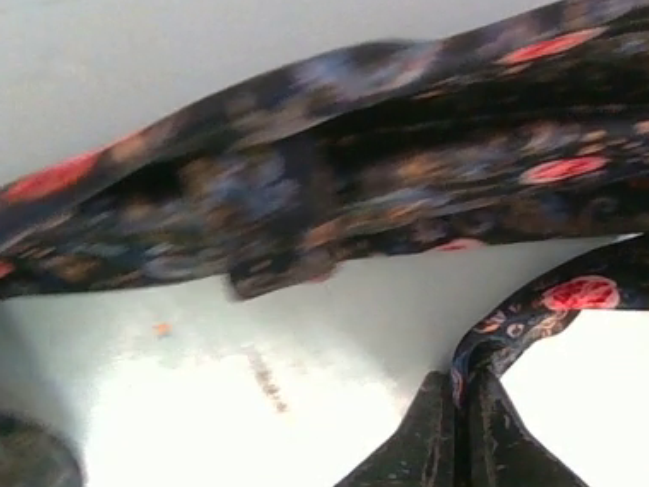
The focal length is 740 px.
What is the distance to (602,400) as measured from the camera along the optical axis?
0.507 ft

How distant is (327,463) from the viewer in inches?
6.04

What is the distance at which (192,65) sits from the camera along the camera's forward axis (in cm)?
11.8

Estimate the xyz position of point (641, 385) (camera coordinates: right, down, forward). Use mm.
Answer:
(71, 32, 154)

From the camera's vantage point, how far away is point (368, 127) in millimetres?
107

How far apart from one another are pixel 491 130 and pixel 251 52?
0.038 meters

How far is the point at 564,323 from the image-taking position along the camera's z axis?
0.458 ft

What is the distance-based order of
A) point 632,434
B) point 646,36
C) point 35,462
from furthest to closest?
point 632,434 → point 35,462 → point 646,36

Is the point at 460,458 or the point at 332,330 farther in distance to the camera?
the point at 332,330

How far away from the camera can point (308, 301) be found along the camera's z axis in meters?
0.137

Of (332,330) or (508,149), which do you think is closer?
(508,149)

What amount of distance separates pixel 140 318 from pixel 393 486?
0.210 ft

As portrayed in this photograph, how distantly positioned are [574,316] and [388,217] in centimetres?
4.8

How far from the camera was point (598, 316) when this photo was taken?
144 mm

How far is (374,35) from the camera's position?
0.387 ft

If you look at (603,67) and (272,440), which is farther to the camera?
(272,440)

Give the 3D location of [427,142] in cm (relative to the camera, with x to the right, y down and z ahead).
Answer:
(1.5, -1.4, 10.6)

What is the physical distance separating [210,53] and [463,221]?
0.047 metres

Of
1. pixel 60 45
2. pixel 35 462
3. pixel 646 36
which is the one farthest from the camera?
pixel 35 462

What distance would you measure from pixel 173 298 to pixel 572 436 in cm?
9.2

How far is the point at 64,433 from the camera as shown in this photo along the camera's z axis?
143 millimetres

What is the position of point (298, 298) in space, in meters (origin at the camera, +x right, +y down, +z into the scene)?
(-0.004, 0.010, 0.136)

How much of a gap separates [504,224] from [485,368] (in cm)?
3.0
